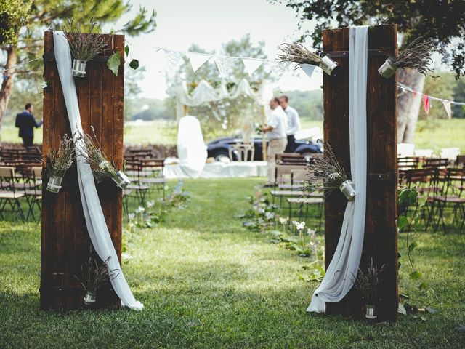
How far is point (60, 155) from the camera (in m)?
4.414
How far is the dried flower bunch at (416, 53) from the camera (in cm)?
421.5
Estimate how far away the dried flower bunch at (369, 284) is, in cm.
434.0
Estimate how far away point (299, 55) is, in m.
4.559
